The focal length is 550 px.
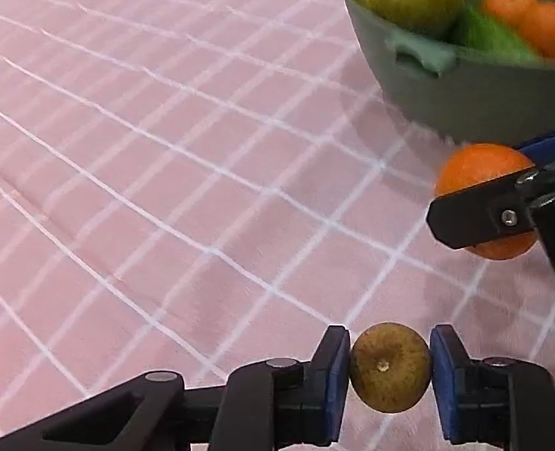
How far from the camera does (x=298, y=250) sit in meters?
0.283

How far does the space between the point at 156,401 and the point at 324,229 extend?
0.202 meters

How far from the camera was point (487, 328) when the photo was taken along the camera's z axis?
0.767ft

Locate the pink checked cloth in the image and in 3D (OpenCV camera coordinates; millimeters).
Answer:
(96,158), at (-123, -43, 359)

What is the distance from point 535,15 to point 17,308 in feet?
1.099

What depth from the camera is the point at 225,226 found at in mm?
300

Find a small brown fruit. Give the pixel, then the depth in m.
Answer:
[390, 368], 0.126 m

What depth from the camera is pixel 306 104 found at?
1.164 ft

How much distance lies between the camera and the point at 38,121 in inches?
15.92

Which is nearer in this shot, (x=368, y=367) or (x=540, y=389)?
(x=540, y=389)

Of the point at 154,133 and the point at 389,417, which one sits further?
the point at 154,133

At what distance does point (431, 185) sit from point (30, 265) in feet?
0.776

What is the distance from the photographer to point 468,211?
5.95 inches

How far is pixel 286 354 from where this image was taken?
0.809 ft

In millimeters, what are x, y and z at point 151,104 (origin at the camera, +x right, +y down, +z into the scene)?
(-92, -84, 386)

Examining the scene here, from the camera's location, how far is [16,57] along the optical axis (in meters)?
0.487

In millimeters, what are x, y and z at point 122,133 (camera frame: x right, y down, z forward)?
(-108, -61, 371)

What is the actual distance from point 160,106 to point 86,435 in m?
0.323

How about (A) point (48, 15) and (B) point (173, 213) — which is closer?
(B) point (173, 213)
